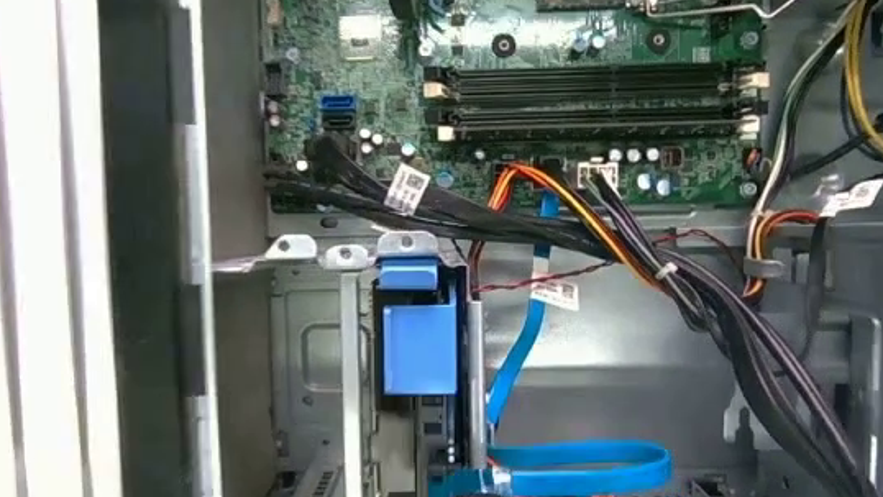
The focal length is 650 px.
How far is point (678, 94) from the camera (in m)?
0.311
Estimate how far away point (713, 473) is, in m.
0.344
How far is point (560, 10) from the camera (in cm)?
31.8
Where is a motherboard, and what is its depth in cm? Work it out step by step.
Pixel: (458, 28)
Edge pixels: (263, 39), (764, 39)
Span in pixels = 764 − 263 = 501 px
Physical span ≈ 24.5 cm
Depth = focal length × physical span ÷ span in pixels = 650 × 24.5 ÷ 501 = 31.8 cm
